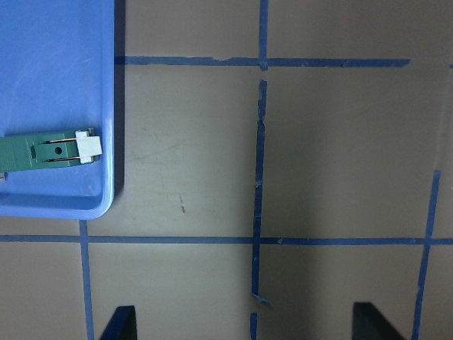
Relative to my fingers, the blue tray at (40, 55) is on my left.
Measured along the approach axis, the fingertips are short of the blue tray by 0.30 m.
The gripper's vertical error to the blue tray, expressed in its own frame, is 0.19 m up.
